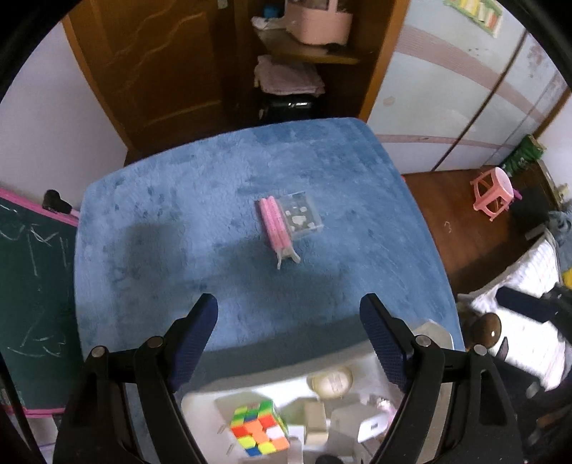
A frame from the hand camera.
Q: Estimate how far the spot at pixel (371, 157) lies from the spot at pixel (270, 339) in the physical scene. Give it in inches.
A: 13.7 inches
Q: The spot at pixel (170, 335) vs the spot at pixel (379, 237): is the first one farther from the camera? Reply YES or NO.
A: NO
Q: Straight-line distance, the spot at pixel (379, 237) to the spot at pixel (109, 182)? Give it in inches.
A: 20.4 inches
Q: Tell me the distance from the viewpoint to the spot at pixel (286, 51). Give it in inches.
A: 19.1 inches
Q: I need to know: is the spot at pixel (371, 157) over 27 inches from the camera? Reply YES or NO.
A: NO
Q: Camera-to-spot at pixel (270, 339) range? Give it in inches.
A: 10.3 inches
